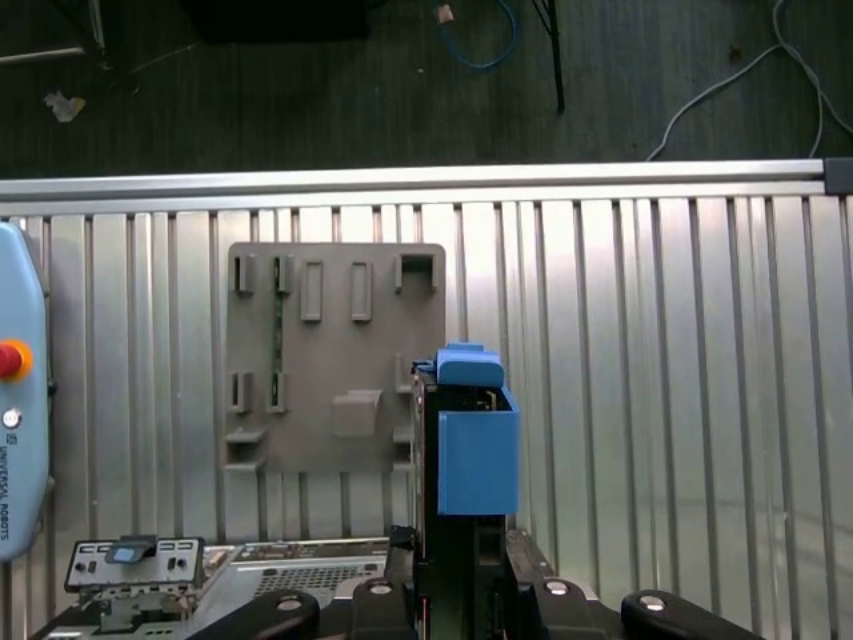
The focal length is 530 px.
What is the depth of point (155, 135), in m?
1.329
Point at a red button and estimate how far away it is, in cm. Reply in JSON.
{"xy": [9, 360], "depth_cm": 44.0}
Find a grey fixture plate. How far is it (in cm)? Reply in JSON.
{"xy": [335, 354], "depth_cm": 49.9}
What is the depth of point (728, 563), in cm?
51.8
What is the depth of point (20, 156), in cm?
131.2
